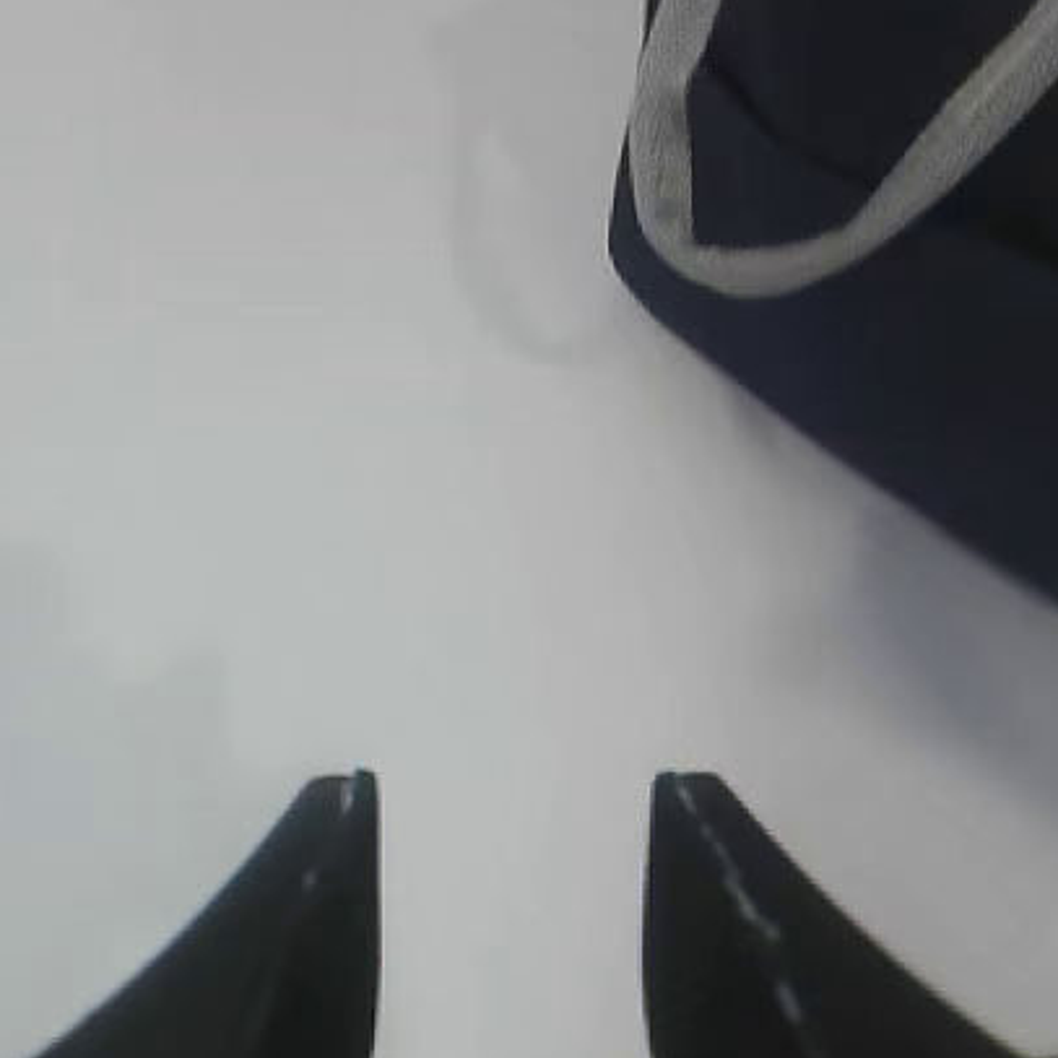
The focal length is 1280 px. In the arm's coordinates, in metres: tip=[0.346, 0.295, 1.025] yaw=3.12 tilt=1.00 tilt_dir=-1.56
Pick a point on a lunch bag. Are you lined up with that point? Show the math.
Lunch bag: pixel (996, 263)
Spot straight below the gripper: below the picture
Error right in the picture: about 0.115 m
Error up in the picture: about 0.198 m
Picture right, in the arm's axes = (cos(yaw), sin(yaw)) = (cos(3.12), sin(3.12)) = (-1.000, 0.022)
Picture up, in the arm's axes = (-sin(yaw), cos(yaw)) = (-0.022, -1.000)
Move = error right * picture right + error up * picture up = 0.115 * (-1.000, 0.022) + 0.198 * (-0.022, -1.000) = (-0.119, -0.195) m
New position = tip + move = (0.346, 0.295) + (-0.119, -0.195) = (0.227, 0.100) m
Distance to move = sqrt((-0.119)^2 + (-0.195)^2) = 0.228 m
Lined up (within 0.02 m)? 0.228 >= 0.02, so no
